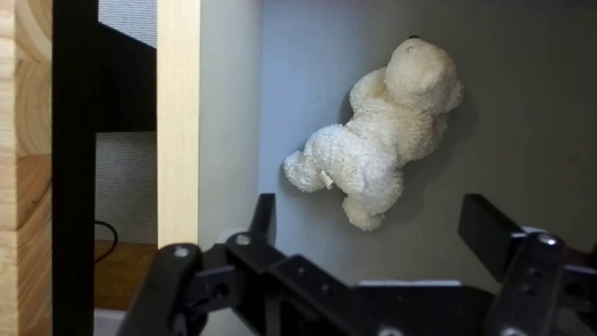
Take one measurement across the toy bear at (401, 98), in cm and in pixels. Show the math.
True size ~ 14.9 cm
Edge pixels: (337, 186), (439, 47)
Size in pixels = sqrt((439 - 337)**2 + (186 - 47)**2) = 172 px
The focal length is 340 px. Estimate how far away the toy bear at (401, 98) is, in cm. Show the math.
Distance from the camera = focal length * true size / size in pixels = 340 * 14.9 / 172 = 29.5 cm
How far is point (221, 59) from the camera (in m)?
0.25
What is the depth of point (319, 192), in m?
0.40
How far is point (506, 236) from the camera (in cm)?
12.6
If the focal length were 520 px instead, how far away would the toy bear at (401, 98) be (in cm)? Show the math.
Distance from the camera = focal length * true size / size in pixels = 520 * 14.9 / 172 = 45.0 cm
